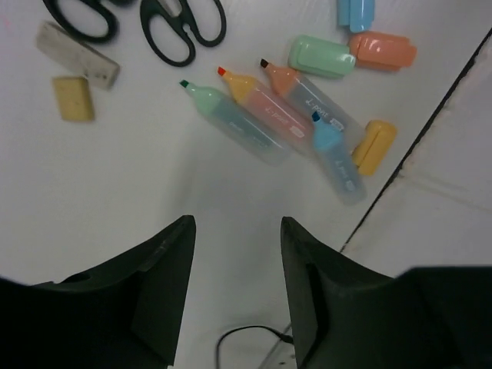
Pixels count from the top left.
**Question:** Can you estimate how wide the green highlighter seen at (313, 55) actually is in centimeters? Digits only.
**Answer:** 2

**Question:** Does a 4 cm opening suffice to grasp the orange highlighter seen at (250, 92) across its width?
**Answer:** Yes.

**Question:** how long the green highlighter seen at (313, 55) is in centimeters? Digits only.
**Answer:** 5

